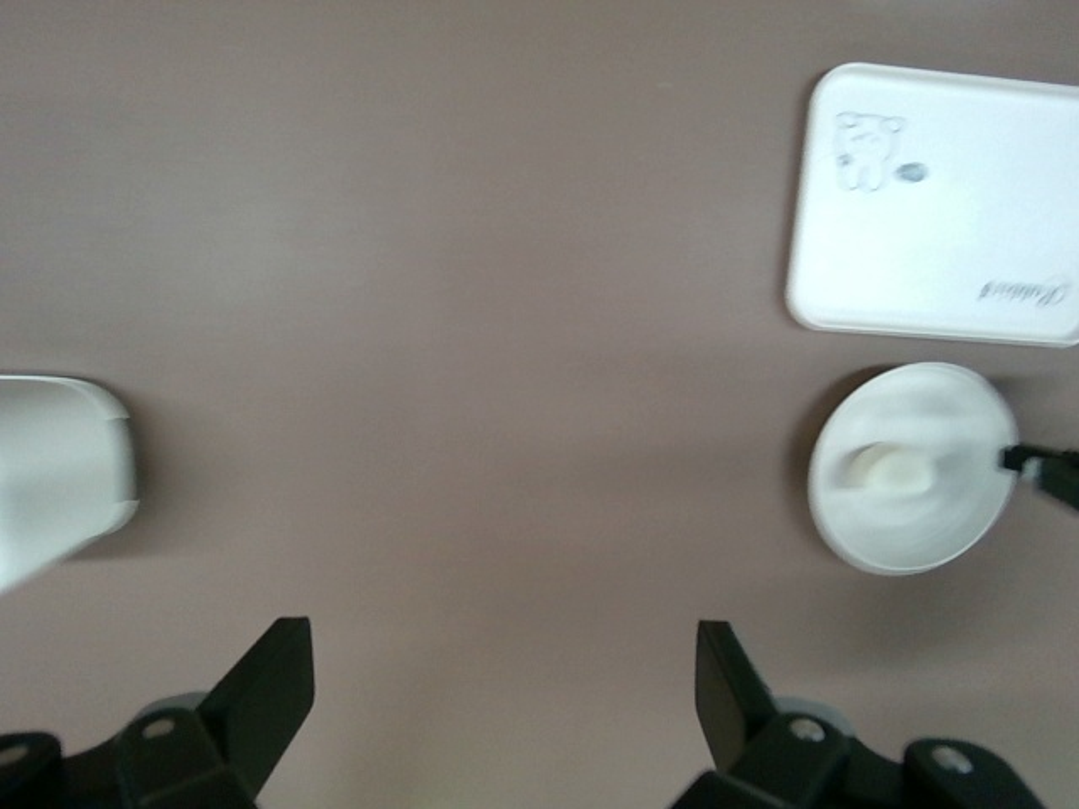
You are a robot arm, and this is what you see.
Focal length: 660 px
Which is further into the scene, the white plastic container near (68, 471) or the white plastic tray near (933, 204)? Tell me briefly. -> The white plastic tray is further away.
